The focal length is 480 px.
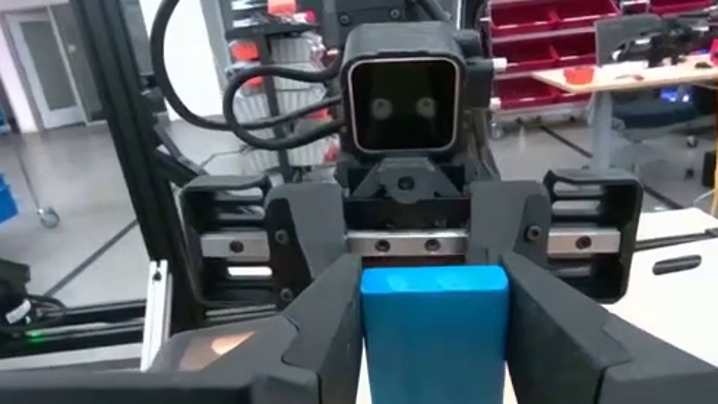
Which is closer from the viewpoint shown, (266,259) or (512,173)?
(266,259)

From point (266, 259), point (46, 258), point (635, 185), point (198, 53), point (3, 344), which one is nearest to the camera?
point (635, 185)

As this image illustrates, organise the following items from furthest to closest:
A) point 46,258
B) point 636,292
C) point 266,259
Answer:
point 46,258
point 636,292
point 266,259

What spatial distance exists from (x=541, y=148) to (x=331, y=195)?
12.162 ft

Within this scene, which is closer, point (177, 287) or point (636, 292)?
point (636, 292)

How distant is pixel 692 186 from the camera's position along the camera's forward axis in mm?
2602

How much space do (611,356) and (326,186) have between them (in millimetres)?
128

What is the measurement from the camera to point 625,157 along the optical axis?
3107mm

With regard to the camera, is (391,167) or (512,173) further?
(512,173)

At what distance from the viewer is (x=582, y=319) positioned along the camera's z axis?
0.071 m

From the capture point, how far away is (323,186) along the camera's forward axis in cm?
17.8

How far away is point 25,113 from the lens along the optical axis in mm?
4113

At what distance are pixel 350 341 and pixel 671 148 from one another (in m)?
3.786

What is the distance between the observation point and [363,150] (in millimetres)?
201

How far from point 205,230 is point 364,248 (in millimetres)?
69

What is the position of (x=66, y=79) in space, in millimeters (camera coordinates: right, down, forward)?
(-2563, -1073, 4200)

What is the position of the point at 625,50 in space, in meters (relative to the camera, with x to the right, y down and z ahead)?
(1.279, -0.727, 2.197)

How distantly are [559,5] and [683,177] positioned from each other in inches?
65.35

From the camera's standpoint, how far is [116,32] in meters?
0.472

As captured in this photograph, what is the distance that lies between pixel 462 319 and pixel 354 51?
11.9 centimetres

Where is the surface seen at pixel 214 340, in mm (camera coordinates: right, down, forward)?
(-140, 134, 466)

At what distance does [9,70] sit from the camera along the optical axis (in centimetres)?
398.0

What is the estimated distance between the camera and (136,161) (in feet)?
1.676
